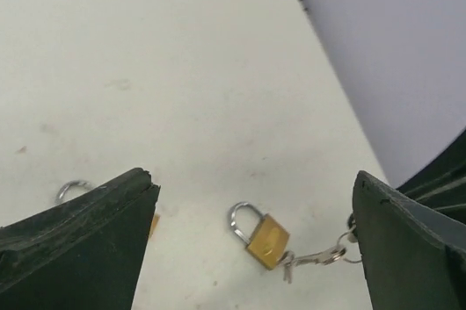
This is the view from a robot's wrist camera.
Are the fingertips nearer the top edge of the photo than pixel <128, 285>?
yes
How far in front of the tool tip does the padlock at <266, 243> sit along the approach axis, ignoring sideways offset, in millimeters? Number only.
144
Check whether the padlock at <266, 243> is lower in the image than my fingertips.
yes
